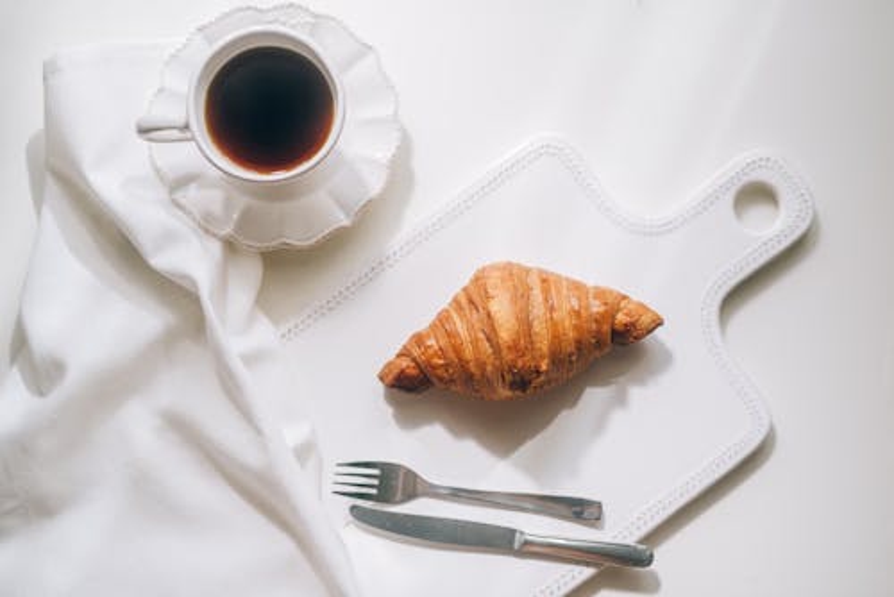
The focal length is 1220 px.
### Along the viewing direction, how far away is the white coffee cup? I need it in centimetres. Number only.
70.4

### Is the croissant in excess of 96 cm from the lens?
Nope.

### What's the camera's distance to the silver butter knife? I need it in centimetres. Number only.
74.2

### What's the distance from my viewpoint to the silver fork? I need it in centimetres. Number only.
75.1

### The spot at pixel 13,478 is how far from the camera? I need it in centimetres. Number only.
73.7

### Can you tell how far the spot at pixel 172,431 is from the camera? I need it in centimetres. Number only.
74.6

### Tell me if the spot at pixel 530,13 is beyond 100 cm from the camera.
Nope.

